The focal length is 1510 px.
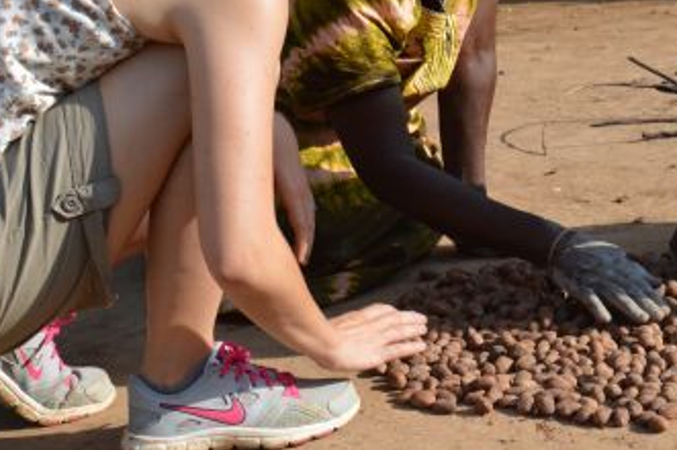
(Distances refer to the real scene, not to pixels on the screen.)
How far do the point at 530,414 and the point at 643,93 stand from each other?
2967 millimetres

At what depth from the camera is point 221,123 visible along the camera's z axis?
2223mm

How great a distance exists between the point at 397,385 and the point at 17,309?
2.59 feet

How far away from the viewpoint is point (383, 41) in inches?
125

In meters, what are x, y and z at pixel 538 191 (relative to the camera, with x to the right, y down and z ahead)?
(0.57, -0.09, 4.28)

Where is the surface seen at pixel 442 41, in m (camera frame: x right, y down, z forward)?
(0.24, -0.42, 3.44)

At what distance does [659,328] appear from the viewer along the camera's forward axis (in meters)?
3.02

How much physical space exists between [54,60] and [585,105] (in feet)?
10.9

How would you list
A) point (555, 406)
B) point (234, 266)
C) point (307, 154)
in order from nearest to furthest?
point (234, 266), point (555, 406), point (307, 154)

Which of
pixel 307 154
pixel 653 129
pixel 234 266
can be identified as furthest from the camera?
pixel 653 129

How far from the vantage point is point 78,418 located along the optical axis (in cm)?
292

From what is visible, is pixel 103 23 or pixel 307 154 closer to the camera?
pixel 103 23

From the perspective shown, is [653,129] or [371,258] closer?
[371,258]

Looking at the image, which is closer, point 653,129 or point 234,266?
point 234,266

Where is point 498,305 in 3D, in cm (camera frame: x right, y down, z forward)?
(34, 17, 325)

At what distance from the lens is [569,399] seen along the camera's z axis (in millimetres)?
2767

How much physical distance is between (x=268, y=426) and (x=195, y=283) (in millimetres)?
292

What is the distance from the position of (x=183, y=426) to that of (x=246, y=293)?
45 centimetres

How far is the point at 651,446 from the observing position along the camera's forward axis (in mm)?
2618

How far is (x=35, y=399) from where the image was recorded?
2863 millimetres

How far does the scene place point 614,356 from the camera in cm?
294

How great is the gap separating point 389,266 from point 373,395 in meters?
0.68

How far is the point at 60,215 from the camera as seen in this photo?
2446 millimetres
